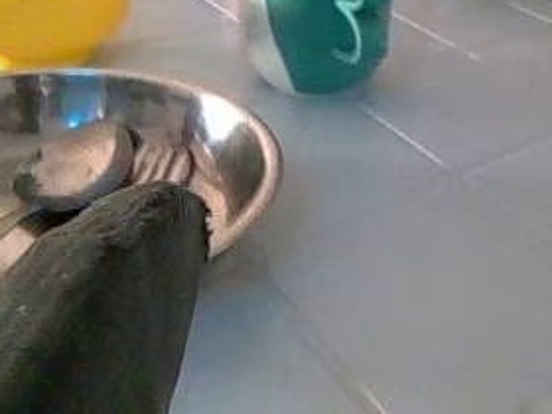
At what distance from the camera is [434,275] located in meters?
0.283

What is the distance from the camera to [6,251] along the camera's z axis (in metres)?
0.288

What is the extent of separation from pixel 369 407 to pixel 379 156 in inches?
6.11

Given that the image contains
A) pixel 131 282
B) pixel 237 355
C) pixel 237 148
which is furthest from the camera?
pixel 237 148

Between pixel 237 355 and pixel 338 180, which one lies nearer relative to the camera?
pixel 237 355

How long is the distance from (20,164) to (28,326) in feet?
0.894

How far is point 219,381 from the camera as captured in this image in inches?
9.38

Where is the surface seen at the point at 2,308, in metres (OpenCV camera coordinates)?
(-0.023, 0.009, 0.072)

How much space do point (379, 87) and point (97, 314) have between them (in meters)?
0.373

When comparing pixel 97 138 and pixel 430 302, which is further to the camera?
pixel 97 138

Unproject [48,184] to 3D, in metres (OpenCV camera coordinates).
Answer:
(-0.083, -0.009, 0.309)

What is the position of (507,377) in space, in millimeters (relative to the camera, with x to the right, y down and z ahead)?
(71, 53, 239)

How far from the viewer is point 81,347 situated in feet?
0.226

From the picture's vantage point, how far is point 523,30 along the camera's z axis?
1.744ft

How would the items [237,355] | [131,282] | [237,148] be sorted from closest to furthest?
[131,282]
[237,355]
[237,148]

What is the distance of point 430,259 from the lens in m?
0.291

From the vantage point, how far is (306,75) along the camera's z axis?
397 millimetres

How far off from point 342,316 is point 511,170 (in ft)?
0.445

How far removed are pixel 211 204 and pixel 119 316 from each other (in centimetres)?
23.0

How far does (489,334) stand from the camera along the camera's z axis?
10.10 inches

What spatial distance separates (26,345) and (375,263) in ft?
0.750

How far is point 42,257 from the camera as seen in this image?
0.078 meters

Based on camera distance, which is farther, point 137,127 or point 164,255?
point 137,127
